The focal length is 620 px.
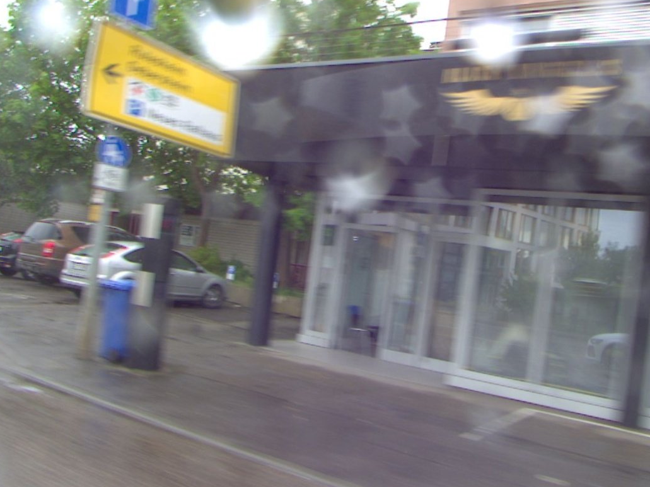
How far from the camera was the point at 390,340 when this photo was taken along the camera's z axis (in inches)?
437

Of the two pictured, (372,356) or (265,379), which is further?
(372,356)

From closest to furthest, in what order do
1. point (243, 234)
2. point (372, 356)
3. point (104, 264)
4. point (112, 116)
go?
point (112, 116), point (372, 356), point (104, 264), point (243, 234)

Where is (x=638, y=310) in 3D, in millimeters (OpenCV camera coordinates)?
(3987, 814, 7550)

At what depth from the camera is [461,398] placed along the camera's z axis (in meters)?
8.33

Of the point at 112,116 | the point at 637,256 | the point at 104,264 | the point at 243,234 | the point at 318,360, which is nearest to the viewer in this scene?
the point at 637,256

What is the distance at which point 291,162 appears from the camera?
31.4 feet

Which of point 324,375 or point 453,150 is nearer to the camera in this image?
point 453,150

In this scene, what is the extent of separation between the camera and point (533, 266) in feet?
28.4

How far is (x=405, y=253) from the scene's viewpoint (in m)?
11.1

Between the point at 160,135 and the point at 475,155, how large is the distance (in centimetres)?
431

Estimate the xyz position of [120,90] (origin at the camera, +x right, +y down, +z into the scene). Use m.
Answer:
(-2.62, -1.89, 8.48)

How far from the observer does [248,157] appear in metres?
9.67

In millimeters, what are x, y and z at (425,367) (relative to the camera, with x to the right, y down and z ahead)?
(1757, 2073, 10599)

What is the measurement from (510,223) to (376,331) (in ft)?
18.0

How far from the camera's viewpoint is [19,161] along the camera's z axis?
25.7 meters

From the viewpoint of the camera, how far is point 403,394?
27.0 feet

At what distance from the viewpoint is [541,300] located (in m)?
8.39

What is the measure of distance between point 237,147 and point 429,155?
10.0ft

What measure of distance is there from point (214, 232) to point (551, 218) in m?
23.6

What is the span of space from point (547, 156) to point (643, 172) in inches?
43.5

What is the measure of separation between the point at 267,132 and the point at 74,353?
13.5 feet

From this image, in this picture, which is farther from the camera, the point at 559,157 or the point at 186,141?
the point at 186,141
